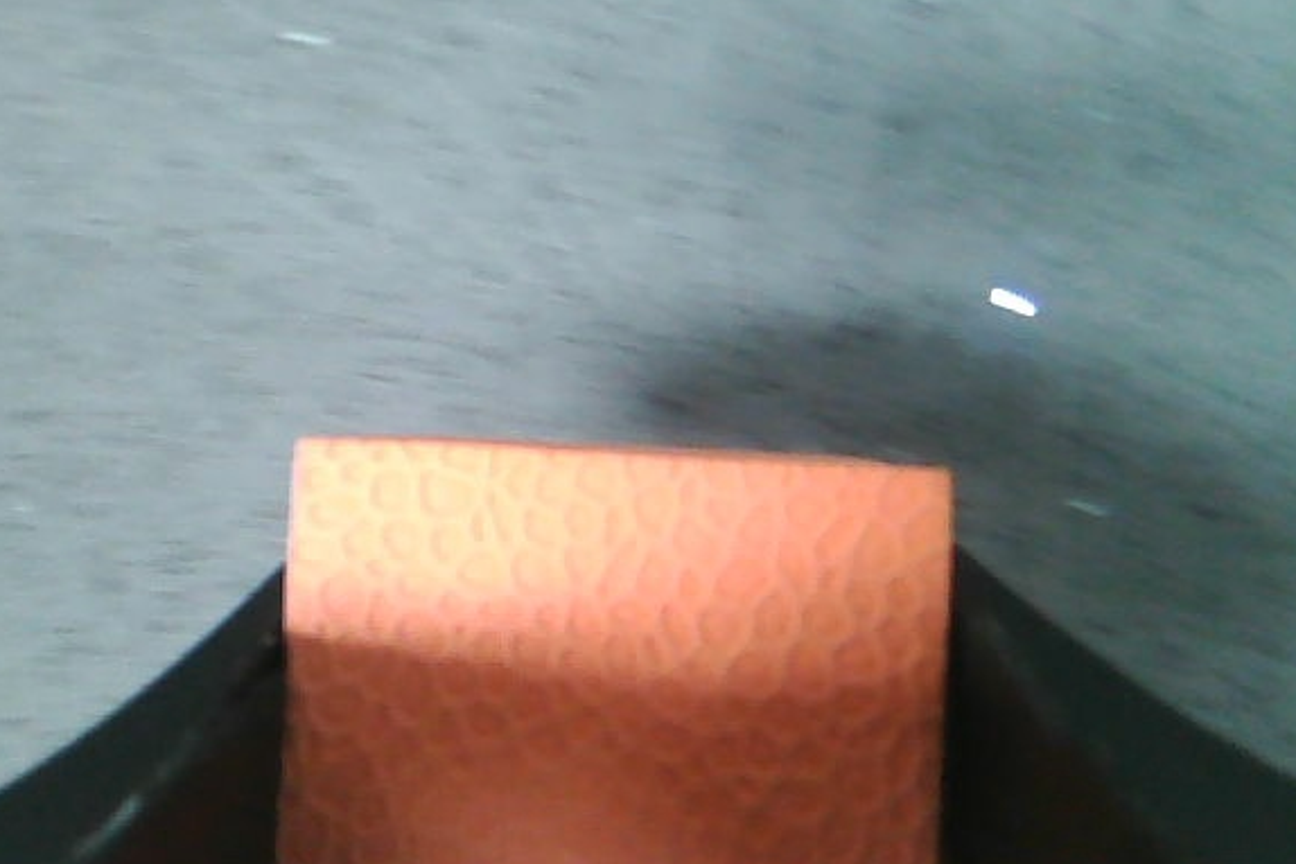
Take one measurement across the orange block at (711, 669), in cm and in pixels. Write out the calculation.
Real span ≈ 5.5 cm
Edge pixels: (291, 661), (943, 674)
Span in pixels = sqrt((943 - 291)^2 + (674 - 661)^2) = 652 px
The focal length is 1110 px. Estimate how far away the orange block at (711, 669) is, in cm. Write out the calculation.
Depth = focal length * real span / span in pixels = 1110 * 5.5 / 652 = 9.4 cm
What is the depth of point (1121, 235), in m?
0.207
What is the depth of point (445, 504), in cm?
9.7
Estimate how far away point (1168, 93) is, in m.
0.210
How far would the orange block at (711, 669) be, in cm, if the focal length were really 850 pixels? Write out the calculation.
Depth = focal length * real span / span in pixels = 850 * 5.5 / 652 = 7.2 cm
